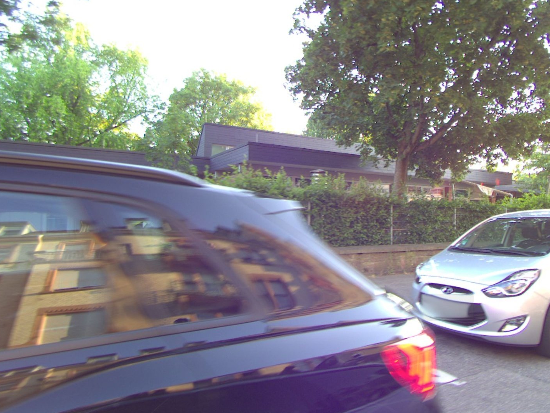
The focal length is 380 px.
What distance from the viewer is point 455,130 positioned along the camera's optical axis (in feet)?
35.9

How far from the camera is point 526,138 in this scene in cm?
1263

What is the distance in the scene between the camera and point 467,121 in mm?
10409

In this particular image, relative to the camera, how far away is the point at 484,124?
10.1 meters

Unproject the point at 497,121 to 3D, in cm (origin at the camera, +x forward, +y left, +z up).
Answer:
(1154, -742, 259)

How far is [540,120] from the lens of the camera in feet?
39.4

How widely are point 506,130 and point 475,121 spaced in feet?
6.22

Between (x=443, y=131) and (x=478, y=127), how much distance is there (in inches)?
91.4

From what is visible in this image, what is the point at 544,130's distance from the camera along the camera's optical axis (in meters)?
10.4

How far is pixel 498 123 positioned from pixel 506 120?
1.10 meters

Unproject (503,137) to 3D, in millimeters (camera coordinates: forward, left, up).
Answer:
(10626, -7035, 1928)

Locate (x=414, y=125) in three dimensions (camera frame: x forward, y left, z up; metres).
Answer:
(10.14, -4.14, 2.13)

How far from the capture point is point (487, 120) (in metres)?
10.1

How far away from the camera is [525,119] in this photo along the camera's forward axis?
432 inches

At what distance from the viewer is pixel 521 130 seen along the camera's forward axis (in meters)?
11.0
